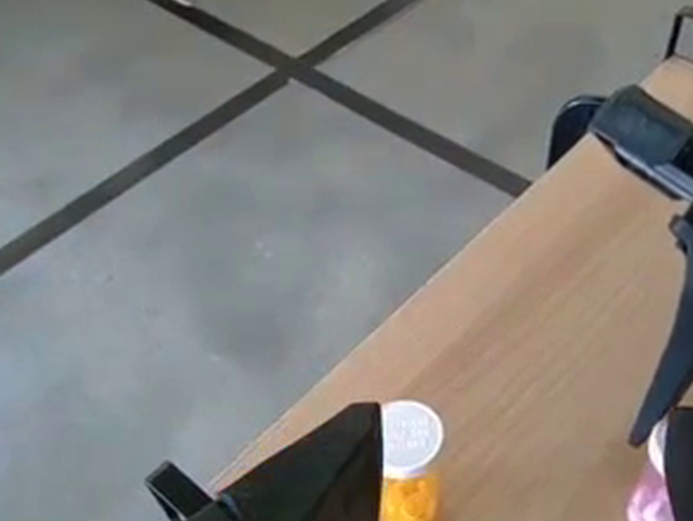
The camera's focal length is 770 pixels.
Estimate depth: pixel column 443, row 245.
1.71m
Let me check the distance from pixel column 571, row 62 to pixel column 443, row 245.
0.80m
What is the true 3D distance from pixel column 199, row 422 to pixel column 171, row 126?
0.92m
Which is farther away in this picture, pixel column 199, row 422 or pixel column 571, row 62?
pixel column 571, row 62
Let me check the distance from pixel column 554, row 394 to pixel column 358, row 86.
1.91m
What is the depth value of pixel column 83, row 264?
1.79m
Is the distance from the camera to pixel column 171, row 126 greater than the distance to pixel column 554, row 394?
yes
